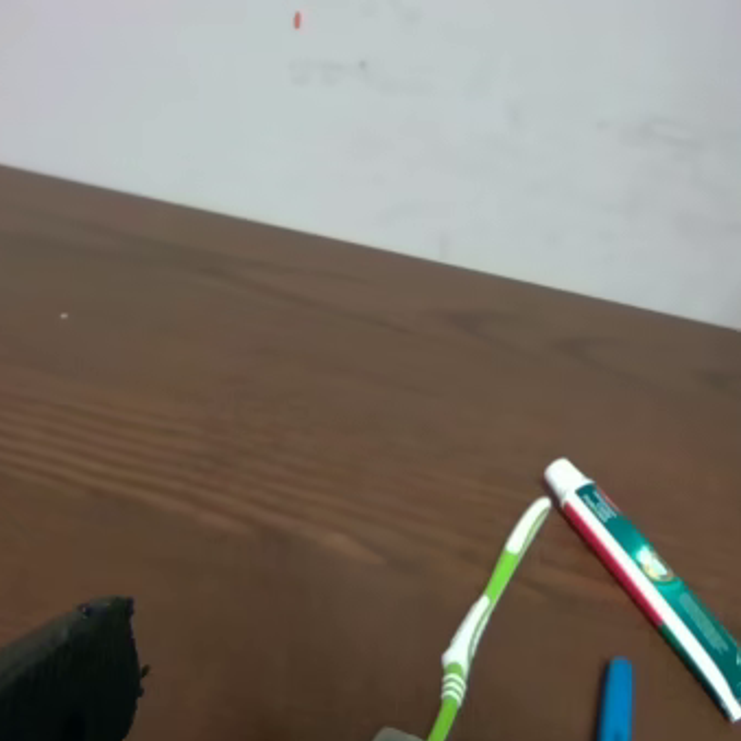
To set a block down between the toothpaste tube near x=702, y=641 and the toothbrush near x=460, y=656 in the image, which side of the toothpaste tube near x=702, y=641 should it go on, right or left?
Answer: left
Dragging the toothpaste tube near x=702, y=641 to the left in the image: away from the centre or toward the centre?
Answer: toward the centre
